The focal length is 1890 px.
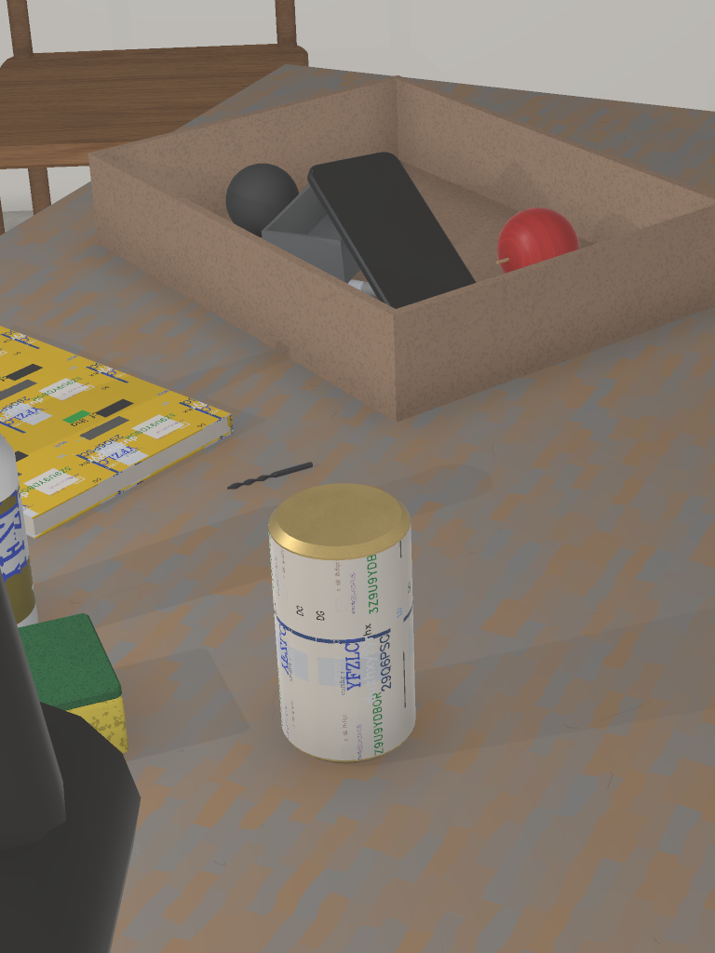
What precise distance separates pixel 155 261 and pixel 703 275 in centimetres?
41.0

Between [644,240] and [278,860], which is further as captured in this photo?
[644,240]

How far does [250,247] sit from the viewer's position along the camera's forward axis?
1305 millimetres

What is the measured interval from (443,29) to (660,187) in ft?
6.64

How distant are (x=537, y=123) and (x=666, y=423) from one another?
1.961ft

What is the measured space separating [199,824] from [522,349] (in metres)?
0.49

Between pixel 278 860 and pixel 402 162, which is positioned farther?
pixel 402 162

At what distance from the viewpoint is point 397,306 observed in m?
1.31

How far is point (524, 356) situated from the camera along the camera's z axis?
4.149ft

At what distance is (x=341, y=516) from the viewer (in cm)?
87.4

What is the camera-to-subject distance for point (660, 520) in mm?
1099

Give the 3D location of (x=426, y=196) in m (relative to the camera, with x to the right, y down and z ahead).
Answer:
(0.057, -0.231, 1.563)

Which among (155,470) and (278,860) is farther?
(155,470)

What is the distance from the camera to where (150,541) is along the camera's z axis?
3.605ft

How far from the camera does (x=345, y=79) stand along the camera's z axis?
6.109 ft

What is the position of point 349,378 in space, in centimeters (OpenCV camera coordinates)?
(-0.5, -6.5, 125.0)

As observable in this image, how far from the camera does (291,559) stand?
0.86m
